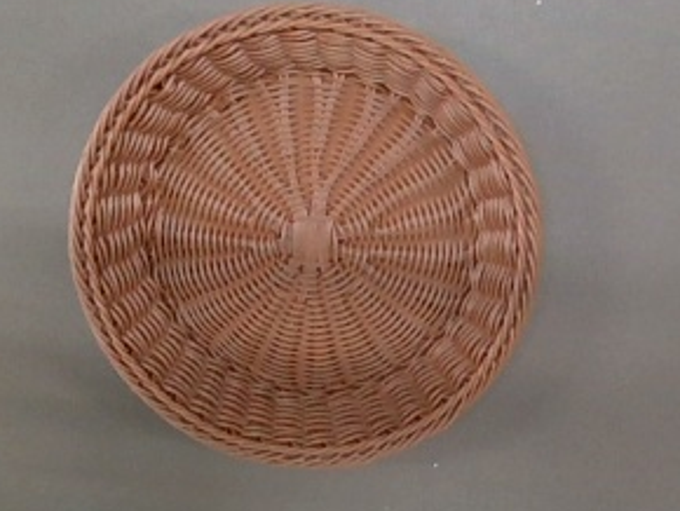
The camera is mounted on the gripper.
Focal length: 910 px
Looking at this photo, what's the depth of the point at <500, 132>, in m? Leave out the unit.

0.547

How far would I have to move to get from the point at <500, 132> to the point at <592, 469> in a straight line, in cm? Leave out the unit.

26.5

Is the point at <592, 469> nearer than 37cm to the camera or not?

No

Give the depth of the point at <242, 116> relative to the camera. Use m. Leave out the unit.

0.599

